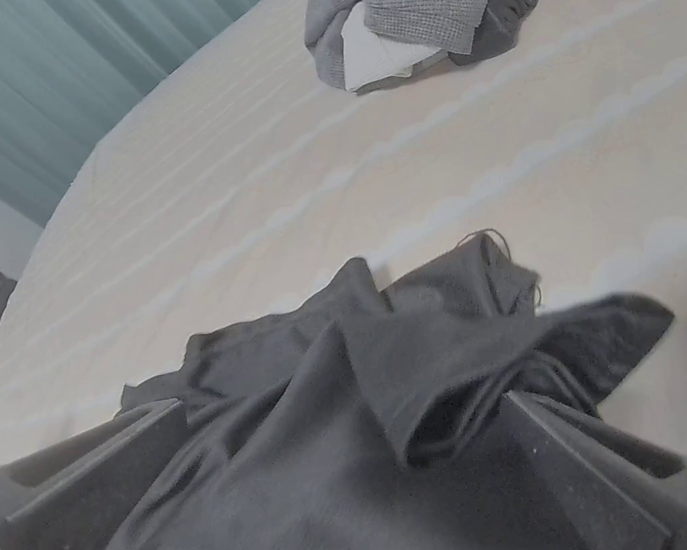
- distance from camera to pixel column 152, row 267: 33.5 cm.
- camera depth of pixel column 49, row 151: 151.1 cm.
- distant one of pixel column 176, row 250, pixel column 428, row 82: Pixel column 176, row 250.
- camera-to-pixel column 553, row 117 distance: 16.8 cm.
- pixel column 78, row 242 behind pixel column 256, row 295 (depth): 34.9 cm.
